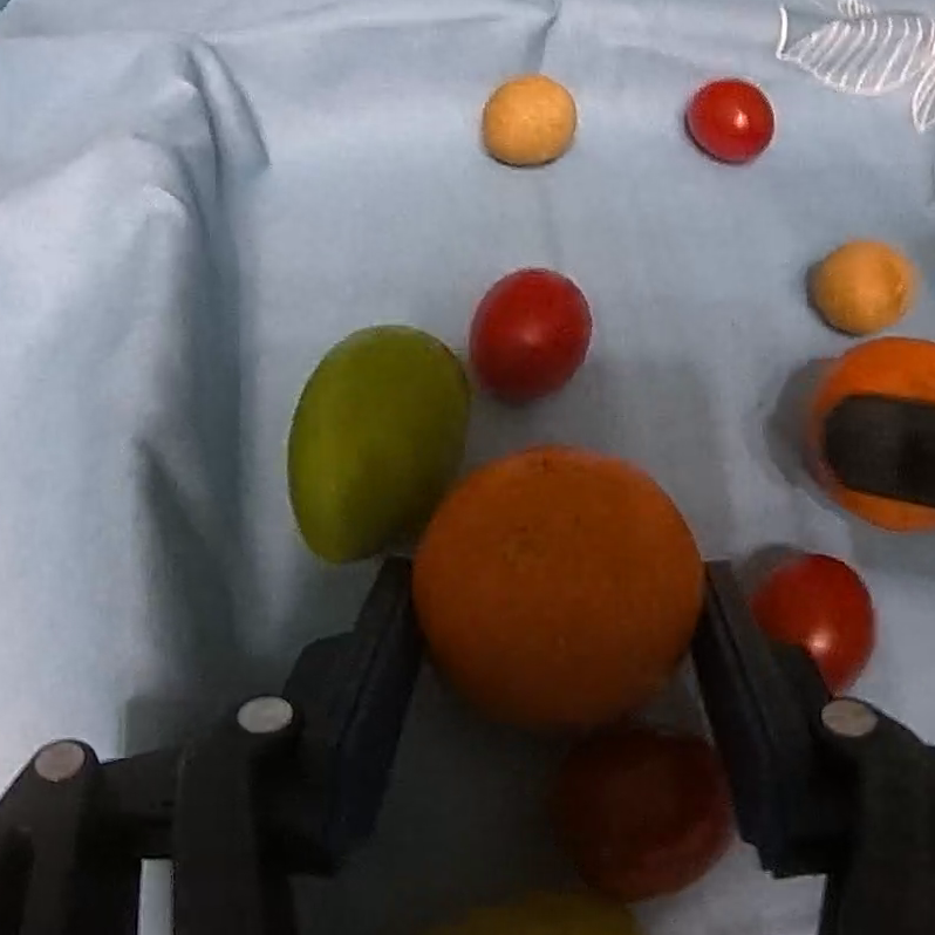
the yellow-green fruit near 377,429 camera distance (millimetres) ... 120
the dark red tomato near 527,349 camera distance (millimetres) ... 146
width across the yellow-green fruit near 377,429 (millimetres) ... 32
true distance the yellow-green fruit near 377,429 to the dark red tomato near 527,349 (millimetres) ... 39
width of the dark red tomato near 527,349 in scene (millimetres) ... 26
